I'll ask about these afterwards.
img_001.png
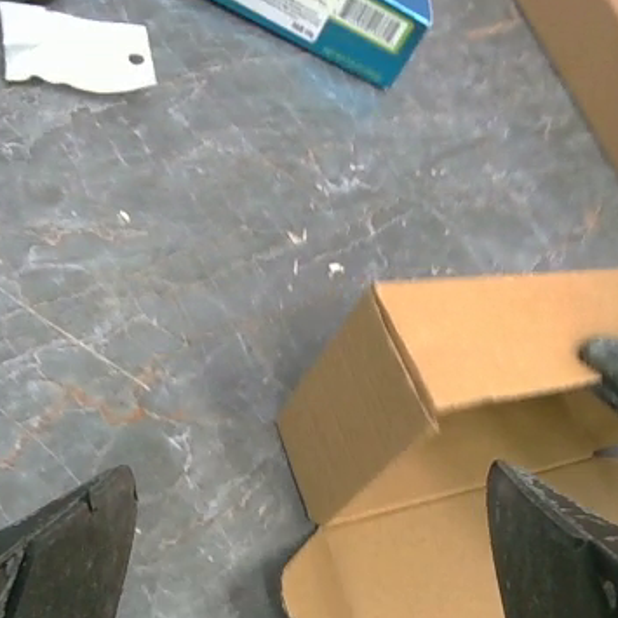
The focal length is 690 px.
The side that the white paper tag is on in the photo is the left.
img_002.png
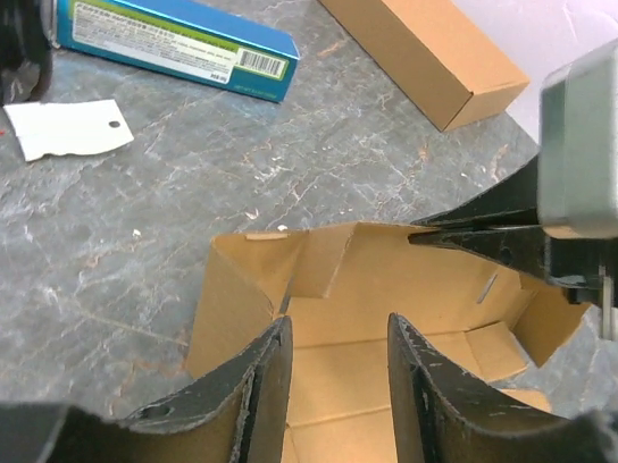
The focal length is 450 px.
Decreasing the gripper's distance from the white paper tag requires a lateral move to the left.
